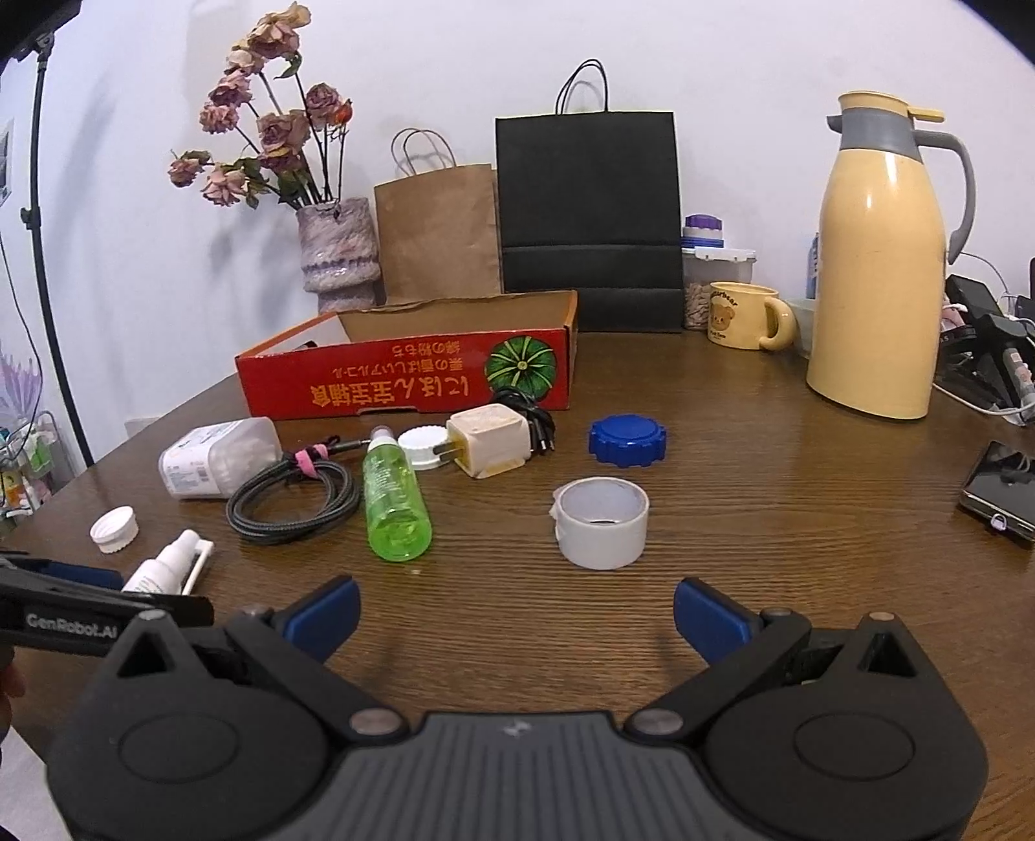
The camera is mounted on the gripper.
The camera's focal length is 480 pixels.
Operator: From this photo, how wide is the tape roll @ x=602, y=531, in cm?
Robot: 4.4 centimeters
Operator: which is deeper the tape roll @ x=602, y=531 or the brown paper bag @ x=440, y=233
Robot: the brown paper bag
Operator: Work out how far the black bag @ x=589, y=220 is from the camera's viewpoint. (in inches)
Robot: 23.3 inches
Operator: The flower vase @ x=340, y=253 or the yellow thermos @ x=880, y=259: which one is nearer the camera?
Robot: the yellow thermos
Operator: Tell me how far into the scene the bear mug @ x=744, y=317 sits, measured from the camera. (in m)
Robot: 0.538 meters
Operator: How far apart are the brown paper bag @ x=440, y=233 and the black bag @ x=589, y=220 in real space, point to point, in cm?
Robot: 23.4 centimeters
